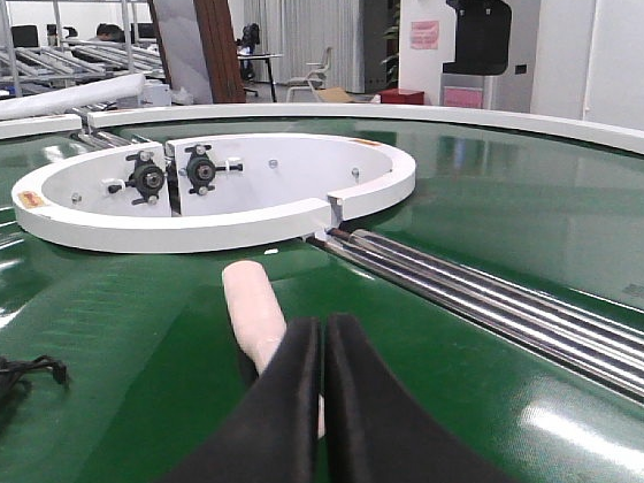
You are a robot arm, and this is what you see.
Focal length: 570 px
The distance between the lens and the spot at pixel [153, 405] is 0.42 m.
Between the spot at pixel [83, 343] and the spot at pixel [194, 205], the one that lies farther from the camera is the spot at pixel [194, 205].
The distance from the camera to the spot at pixel [201, 9] is 1.98 m.
Taking the spot at pixel [553, 393] as the reference, the spot at pixel [136, 278] is farther away by 0.19 m.
